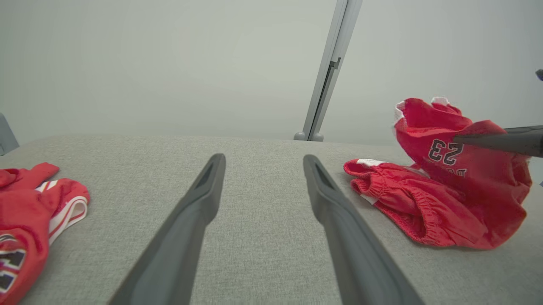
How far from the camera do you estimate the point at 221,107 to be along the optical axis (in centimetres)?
65.8

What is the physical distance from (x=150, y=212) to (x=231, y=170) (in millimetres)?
116

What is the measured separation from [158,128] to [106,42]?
0.266 metres

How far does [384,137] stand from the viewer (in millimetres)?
796

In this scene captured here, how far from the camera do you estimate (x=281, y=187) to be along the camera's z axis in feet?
0.938

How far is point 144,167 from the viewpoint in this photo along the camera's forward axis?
0.942 ft

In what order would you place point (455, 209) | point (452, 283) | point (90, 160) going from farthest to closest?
point (90, 160)
point (455, 209)
point (452, 283)

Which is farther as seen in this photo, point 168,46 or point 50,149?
point 168,46

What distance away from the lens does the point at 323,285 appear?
185 mm

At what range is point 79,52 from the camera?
0.524m

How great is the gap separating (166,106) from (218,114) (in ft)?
0.518

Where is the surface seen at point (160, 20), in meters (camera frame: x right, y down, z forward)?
(-0.276, -0.324, 0.512)

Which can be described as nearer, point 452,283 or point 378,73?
point 452,283

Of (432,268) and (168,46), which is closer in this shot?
(432,268)

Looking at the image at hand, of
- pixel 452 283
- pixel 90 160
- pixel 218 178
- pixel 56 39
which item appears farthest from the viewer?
pixel 56 39

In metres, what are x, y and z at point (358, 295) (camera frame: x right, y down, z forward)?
(0.023, 0.038, 0.053)

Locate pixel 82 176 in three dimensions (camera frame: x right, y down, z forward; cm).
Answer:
(-24.1, 3.6, 26.0)

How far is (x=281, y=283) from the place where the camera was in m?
0.182

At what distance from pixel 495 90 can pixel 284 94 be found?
2.643ft

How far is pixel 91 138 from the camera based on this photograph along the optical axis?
349 millimetres

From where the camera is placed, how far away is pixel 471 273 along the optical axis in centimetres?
21.2

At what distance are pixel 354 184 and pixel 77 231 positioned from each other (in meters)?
0.320

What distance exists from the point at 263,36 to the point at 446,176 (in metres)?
0.517
